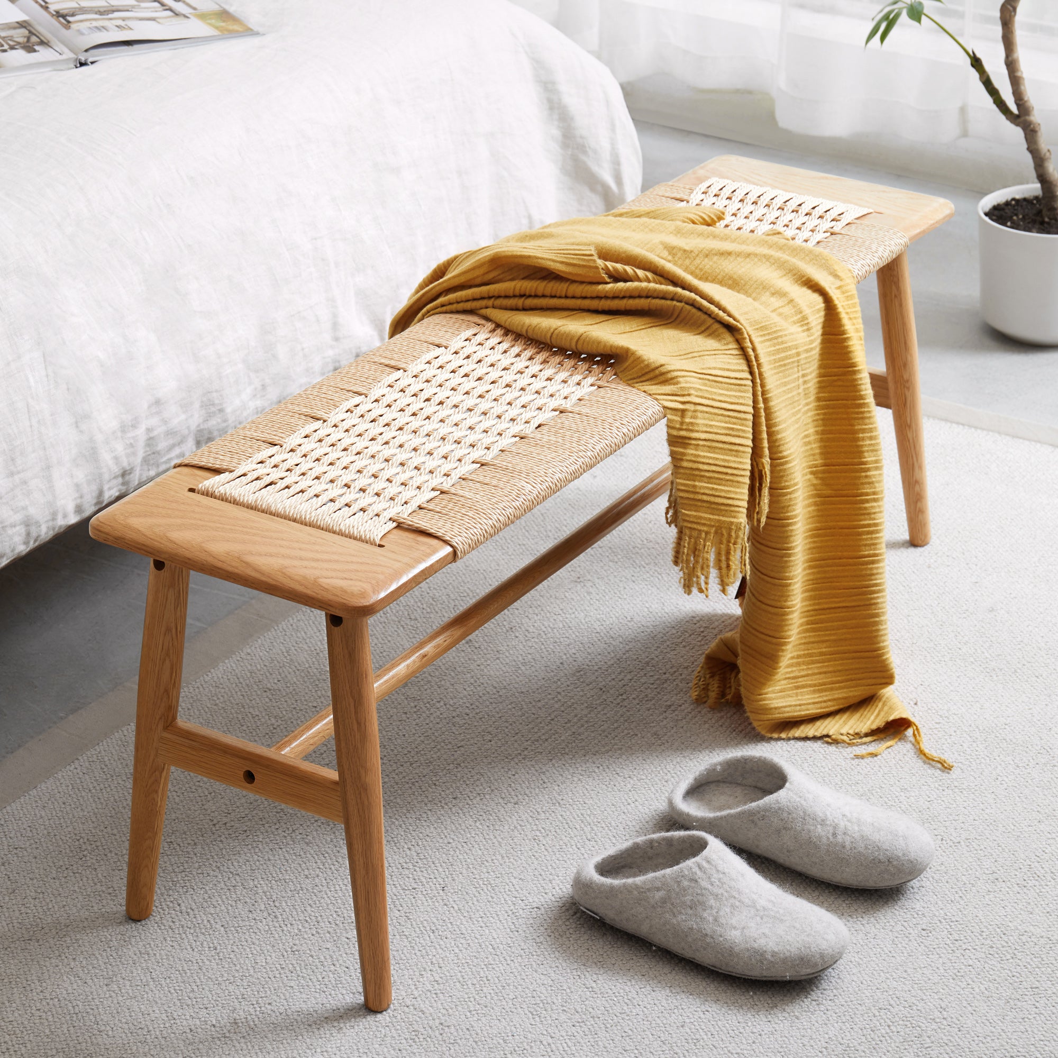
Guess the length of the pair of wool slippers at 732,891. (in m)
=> 0.34 m.
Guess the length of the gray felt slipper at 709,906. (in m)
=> 0.26 m.
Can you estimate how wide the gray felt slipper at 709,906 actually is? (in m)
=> 0.11 m.
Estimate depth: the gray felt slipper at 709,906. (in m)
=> 1.90 m.
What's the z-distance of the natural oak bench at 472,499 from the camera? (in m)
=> 1.83 m.
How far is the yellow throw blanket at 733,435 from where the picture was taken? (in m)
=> 1.96 m.
